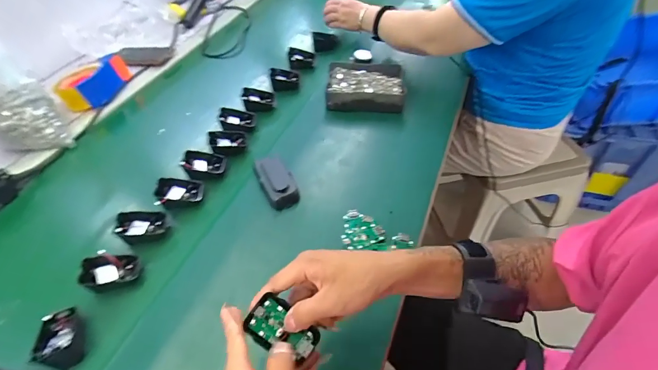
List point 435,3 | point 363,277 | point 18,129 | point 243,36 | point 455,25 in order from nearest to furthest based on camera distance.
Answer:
1. point 363,277
2. point 18,129
3. point 455,25
4. point 243,36
5. point 435,3

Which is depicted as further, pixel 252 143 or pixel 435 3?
pixel 435 3

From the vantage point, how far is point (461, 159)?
89.4 centimetres

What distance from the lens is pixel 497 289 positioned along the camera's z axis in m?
0.34

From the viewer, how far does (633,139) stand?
1178 millimetres

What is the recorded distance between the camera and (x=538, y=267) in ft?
1.22

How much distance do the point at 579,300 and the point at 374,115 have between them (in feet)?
1.53

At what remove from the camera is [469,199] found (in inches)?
42.90

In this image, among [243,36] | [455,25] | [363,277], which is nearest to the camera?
[363,277]

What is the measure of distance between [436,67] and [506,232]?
2.371ft

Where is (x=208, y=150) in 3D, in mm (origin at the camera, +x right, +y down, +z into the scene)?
(-215, -62, 625)

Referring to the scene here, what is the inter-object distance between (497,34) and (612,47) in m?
0.24

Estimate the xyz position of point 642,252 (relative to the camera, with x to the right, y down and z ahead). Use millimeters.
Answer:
(260, 56, 290)

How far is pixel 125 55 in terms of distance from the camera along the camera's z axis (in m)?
0.96

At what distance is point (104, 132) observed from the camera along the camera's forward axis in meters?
0.77

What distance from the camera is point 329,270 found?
0.34 meters

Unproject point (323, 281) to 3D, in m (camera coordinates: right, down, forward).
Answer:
(-0.006, 0.092, 0.334)

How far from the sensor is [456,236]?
115.2cm

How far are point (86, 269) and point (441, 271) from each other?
459 millimetres

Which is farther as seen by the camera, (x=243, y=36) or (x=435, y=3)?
(x=435, y=3)

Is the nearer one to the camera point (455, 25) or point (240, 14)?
point (455, 25)

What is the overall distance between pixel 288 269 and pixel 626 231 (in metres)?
0.31

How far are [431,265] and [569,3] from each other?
1.892ft
